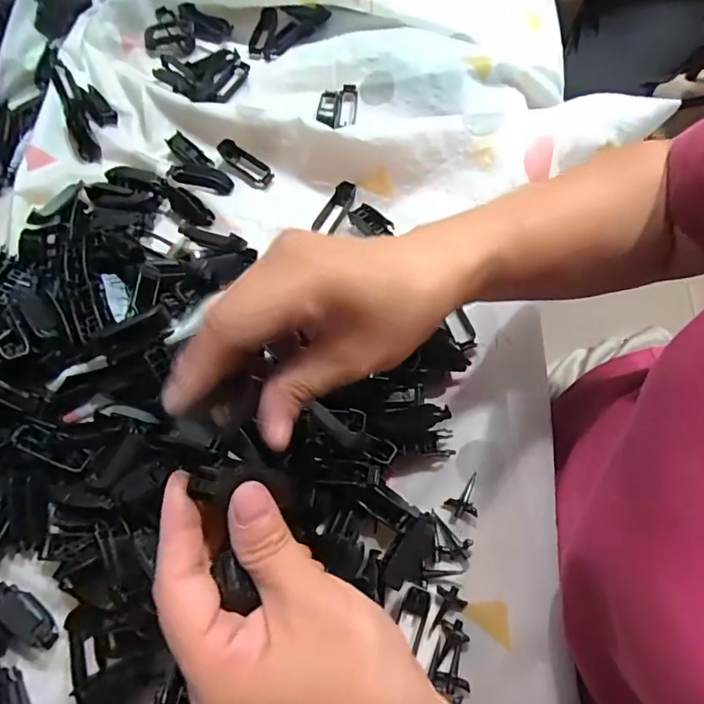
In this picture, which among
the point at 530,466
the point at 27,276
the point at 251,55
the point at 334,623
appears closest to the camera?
the point at 334,623

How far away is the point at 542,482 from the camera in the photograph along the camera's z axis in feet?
1.099

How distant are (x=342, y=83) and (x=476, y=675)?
47.5cm

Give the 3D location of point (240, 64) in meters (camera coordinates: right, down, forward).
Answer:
(-0.107, -0.276, 0.487)

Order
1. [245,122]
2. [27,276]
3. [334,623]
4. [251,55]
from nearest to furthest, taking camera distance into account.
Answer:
[334,623] → [27,276] → [245,122] → [251,55]

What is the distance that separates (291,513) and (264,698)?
0.557 ft

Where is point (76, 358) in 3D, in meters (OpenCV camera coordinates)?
(-0.192, 0.005, 0.353)

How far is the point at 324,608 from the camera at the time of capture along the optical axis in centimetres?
17.7

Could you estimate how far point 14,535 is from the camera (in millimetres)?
325

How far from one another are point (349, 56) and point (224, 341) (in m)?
0.402

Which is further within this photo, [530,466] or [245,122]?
[245,122]

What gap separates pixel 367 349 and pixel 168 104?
38.2 cm

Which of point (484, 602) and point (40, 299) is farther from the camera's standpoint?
point (40, 299)

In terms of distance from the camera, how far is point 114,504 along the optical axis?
31.5 centimetres

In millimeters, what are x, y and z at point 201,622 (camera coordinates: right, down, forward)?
(-50, 91, 171)

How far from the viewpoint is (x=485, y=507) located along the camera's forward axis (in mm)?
337

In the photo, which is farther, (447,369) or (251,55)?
(251,55)

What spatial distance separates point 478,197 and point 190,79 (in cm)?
29.3

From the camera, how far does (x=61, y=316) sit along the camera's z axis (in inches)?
13.77

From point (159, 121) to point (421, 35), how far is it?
0.249 metres

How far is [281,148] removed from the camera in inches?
17.26

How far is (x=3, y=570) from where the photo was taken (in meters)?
0.333

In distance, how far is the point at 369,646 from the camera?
176 mm
